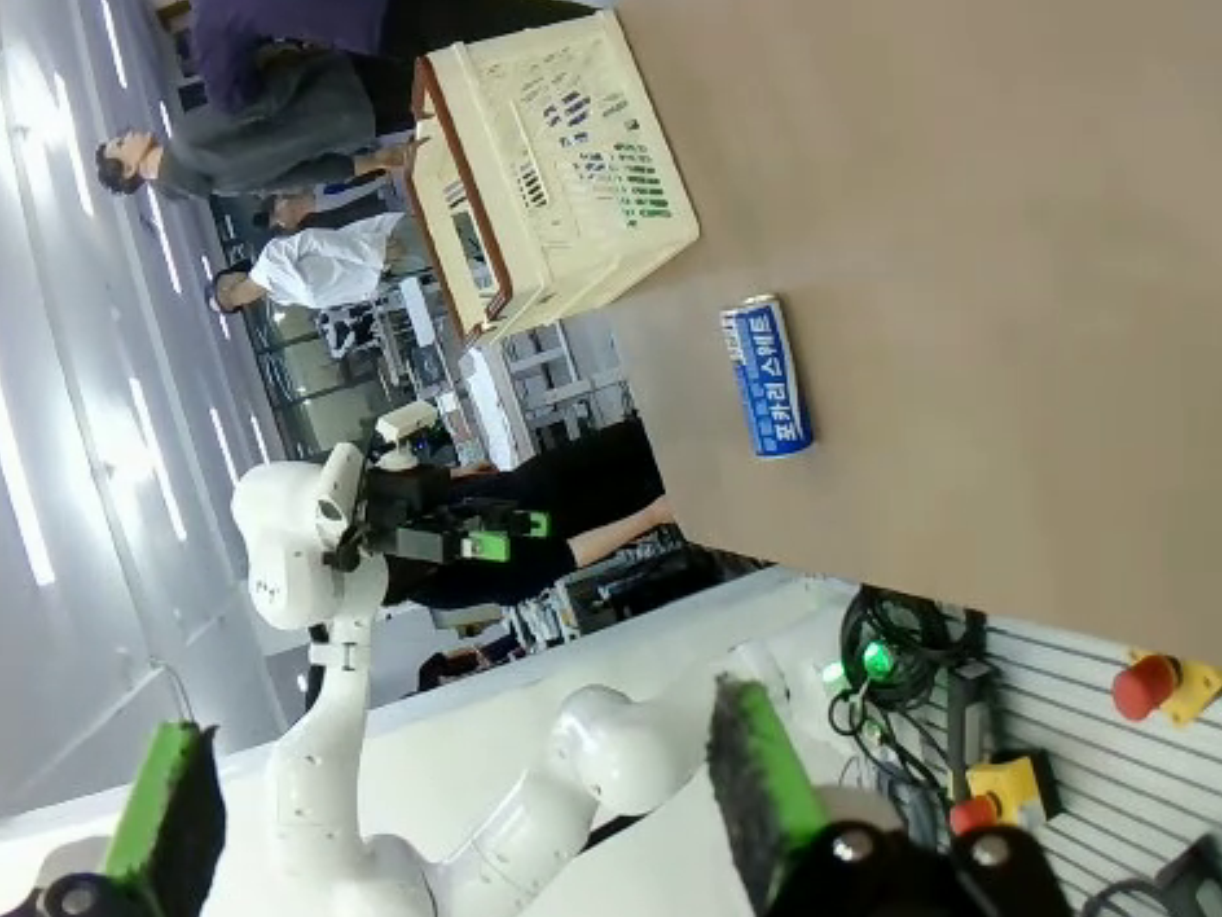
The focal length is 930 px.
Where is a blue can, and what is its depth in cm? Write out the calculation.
Location: (757, 343)
Edges: (748, 302), (786, 455)
Size in pixels = sqrt((786 - 748)^2 + (455 - 302)^2) = 158 px
True size: about 13.5 cm
Distance from the camera = focal length * true size / size in pixels = 930 * 13.5 / 158 = 79.5 cm
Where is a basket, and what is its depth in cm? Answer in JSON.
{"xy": [550, 200], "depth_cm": 84.6}
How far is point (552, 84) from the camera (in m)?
0.84
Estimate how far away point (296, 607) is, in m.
0.95
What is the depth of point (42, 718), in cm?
272.1
